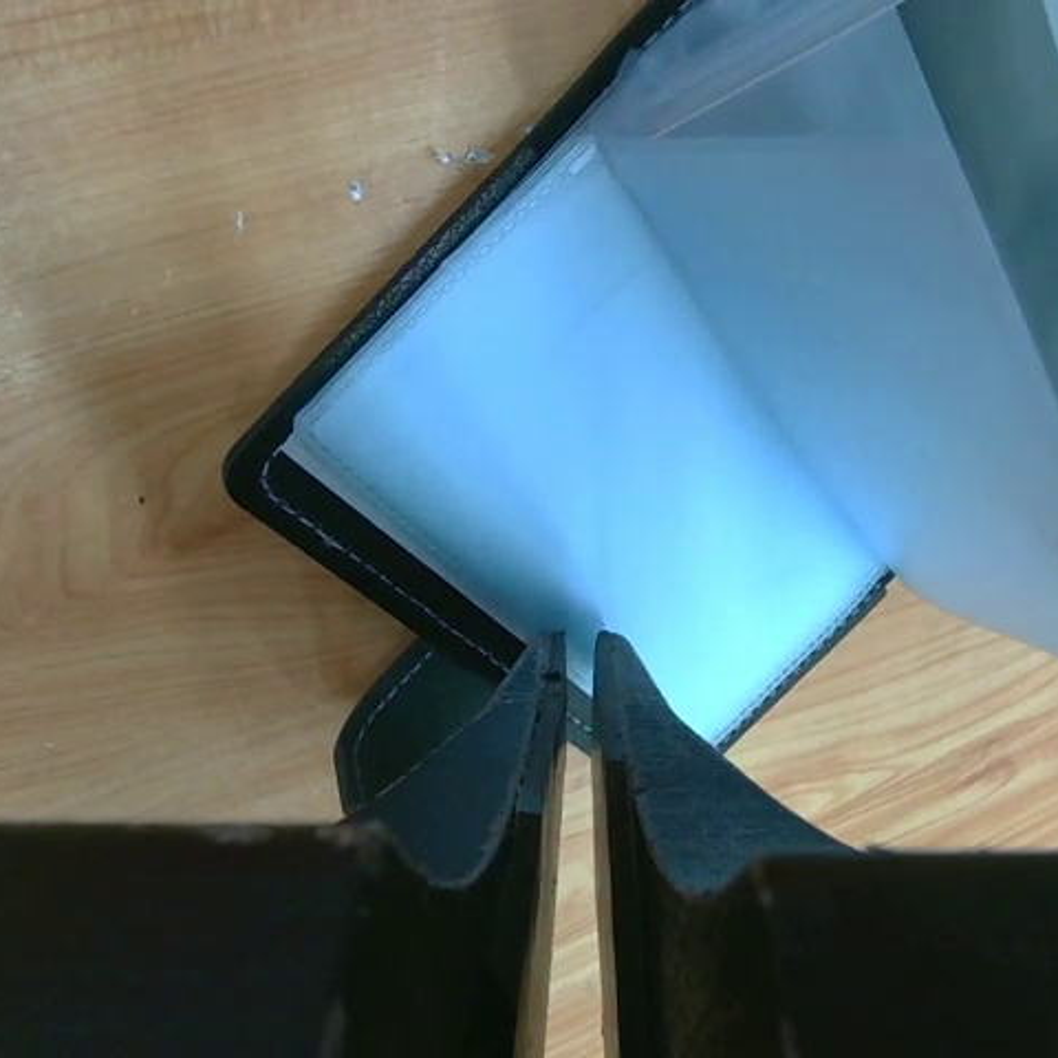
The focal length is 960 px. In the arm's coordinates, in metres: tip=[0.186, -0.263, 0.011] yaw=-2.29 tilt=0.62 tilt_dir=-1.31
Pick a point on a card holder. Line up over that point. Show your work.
Card holder: at (571, 534)
Where the gripper would land: (561, 630)
Gap right in the image: about -0.002 m
Gap up in the image: about 0.020 m
Image right, in the arm's axes = (cos(yaw), sin(yaw)) = (cos(-2.29), sin(-2.29)) = (-0.659, -0.752)
Image up, in the arm's axes = (-sin(yaw), cos(yaw)) = (0.752, -0.659)
Move = gap right * image right + gap up * image up = -0.002 * (-0.659, -0.752) + 0.020 * (0.752, -0.659) = (0.016, -0.012) m
Goal = tip + move = (0.186, -0.263) + (0.016, -0.012) = (0.202, -0.275) m
Distance to move = sqrt(0.016^2 + (-0.012)^2) = 0.02000 m
Lined up before moving (within 0.02 m)? 0.02000 >= 0.02, so no
